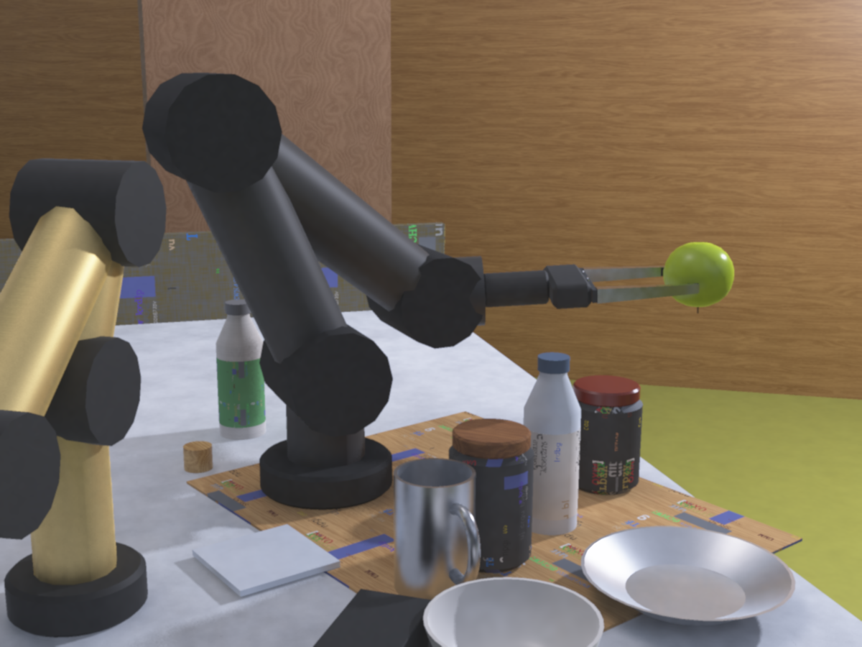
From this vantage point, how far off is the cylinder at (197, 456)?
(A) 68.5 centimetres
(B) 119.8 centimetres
(B) 119.8 centimetres
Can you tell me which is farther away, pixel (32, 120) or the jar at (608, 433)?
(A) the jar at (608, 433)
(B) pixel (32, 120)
(B) pixel (32, 120)
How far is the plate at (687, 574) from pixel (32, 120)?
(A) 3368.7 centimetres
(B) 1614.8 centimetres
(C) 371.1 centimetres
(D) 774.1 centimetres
(C) 371.1 centimetres
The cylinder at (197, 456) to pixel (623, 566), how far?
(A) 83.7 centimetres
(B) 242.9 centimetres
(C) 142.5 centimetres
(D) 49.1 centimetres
(D) 49.1 centimetres
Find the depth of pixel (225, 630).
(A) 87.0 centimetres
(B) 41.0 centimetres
(A) 87.0 centimetres
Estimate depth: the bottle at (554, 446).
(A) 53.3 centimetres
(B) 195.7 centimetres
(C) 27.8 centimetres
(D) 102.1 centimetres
(D) 102.1 centimetres
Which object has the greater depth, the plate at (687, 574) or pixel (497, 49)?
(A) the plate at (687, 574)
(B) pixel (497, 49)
(B) pixel (497, 49)
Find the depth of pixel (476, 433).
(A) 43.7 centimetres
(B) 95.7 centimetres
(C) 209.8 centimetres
(B) 95.7 centimetres
